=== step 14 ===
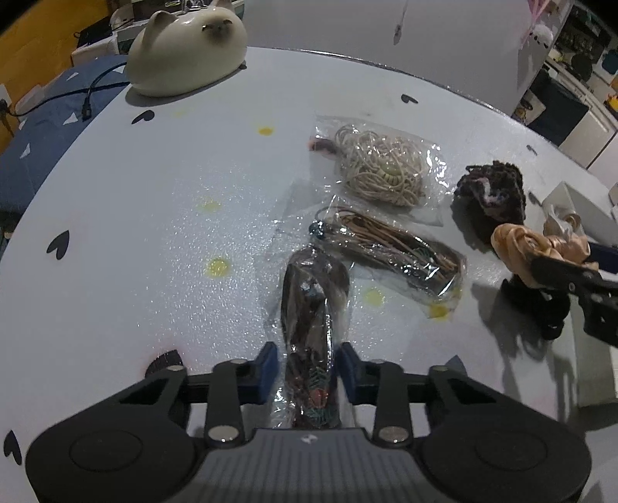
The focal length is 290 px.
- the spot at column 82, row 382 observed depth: 14.4 centimeters
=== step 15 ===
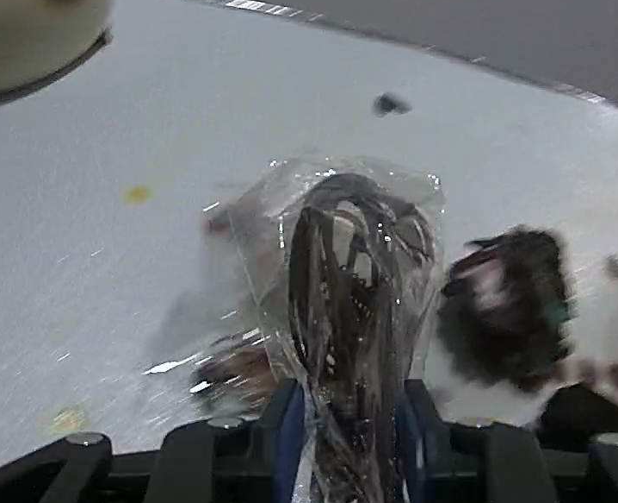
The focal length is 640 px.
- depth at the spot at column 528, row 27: 119.9 centimeters
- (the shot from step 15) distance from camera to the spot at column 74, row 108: 43.4 centimeters
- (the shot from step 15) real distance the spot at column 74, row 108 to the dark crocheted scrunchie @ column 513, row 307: 32.6 centimeters
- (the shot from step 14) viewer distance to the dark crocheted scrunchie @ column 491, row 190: 21.0 centimeters
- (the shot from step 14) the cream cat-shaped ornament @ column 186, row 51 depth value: 23.0 centimeters
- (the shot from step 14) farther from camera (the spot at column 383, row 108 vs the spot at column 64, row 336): the spot at column 383, row 108
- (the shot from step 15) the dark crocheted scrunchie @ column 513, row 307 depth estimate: 33.8 centimeters
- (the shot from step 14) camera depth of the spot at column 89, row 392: 14.3 centimeters
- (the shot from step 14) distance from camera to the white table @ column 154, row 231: 19.8 centimeters
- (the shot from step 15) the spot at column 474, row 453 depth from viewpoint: 10.0 centimeters
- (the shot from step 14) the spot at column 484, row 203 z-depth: 20.7 centimeters
